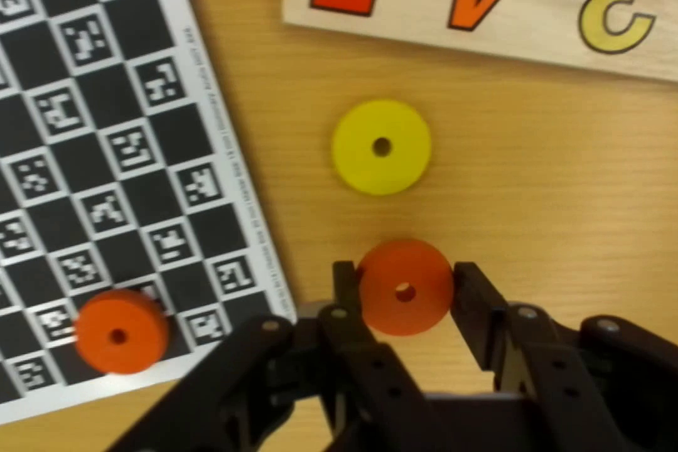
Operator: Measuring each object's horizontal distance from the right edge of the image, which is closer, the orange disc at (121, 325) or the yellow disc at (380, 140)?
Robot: The yellow disc.
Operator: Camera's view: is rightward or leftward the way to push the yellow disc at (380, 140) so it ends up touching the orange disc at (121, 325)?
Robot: Leftward.
